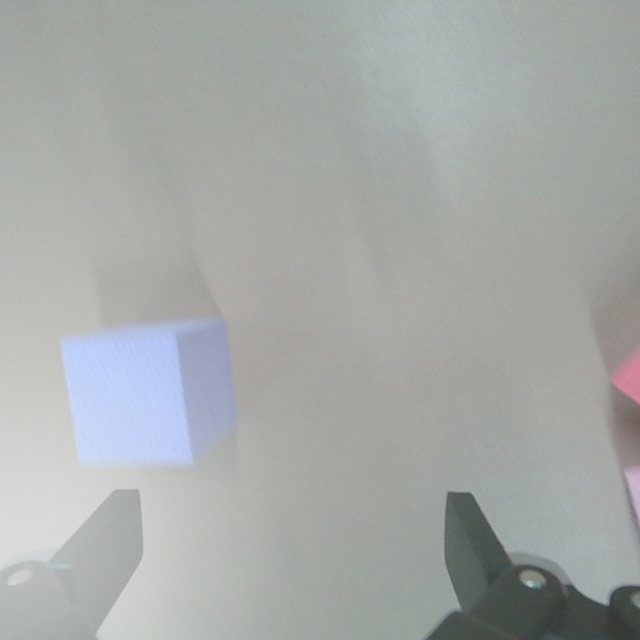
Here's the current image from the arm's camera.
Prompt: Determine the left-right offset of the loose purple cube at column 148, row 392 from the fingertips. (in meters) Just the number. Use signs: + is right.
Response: -0.071

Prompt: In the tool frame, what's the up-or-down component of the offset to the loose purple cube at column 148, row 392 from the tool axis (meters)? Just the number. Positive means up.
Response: 0.025

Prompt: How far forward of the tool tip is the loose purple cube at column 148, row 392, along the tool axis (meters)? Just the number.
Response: 0.076

